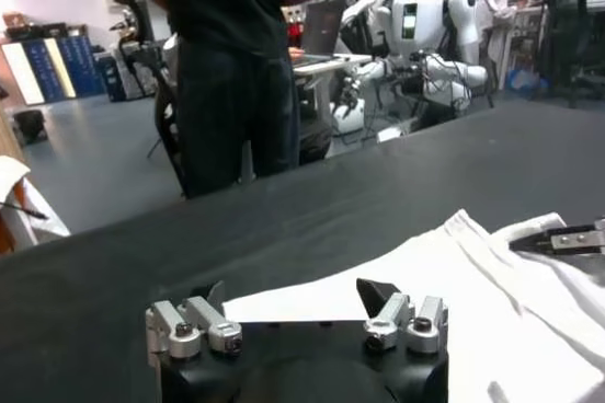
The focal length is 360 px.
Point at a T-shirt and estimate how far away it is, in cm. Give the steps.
Pixel: (235, 24)
Endpoints: (175, 28), (286, 28)
Apparent size = 286 - 175 = 111 px
True size ≈ 31.3 cm
Depth = focal length × true size / apparent size = 360 × 31.3 / 111 = 101.5 cm
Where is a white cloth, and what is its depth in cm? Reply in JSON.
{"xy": [538, 335], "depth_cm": 28.5}
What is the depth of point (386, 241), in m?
0.424
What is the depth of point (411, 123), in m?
2.286
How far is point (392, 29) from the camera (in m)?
1.913
